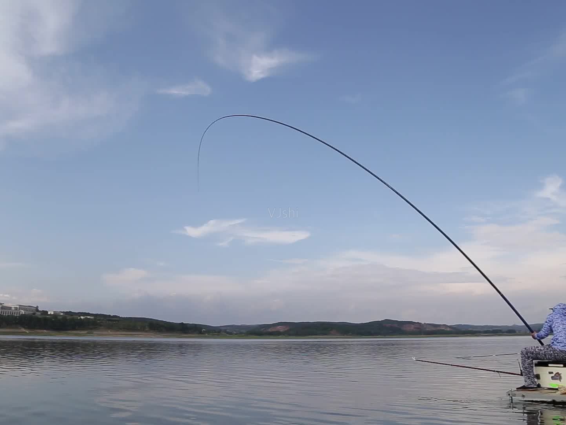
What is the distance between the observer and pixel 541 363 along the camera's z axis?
15686 millimetres

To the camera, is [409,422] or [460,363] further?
[460,363]

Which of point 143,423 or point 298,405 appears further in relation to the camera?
point 298,405

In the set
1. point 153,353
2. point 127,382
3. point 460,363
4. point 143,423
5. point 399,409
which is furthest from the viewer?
point 153,353

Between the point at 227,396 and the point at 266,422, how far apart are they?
589cm

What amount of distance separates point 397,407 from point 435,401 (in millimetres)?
2005

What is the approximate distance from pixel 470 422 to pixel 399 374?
55.7 feet

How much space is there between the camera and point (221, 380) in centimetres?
2576

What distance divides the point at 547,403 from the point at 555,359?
1860mm

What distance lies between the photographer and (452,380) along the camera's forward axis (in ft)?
83.9

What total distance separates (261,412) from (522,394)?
24.9 ft

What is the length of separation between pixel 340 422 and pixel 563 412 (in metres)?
6.26

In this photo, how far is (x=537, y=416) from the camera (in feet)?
46.7

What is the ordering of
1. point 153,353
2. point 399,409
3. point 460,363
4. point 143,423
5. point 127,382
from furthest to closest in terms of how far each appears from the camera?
1. point 153,353
2. point 460,363
3. point 127,382
4. point 399,409
5. point 143,423

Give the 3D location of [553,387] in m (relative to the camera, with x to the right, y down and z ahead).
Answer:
(7.85, 5.07, 15.17)

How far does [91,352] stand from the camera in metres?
56.3

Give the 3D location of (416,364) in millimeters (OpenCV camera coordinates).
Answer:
(9924, 11281, 38787)

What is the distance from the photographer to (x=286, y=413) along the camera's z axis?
15.4m

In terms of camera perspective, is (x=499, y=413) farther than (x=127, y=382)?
No

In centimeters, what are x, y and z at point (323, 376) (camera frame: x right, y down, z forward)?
(223, 902, 2870)

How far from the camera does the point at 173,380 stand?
25.4 m

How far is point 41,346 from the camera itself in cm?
6734

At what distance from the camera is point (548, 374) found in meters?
15.5
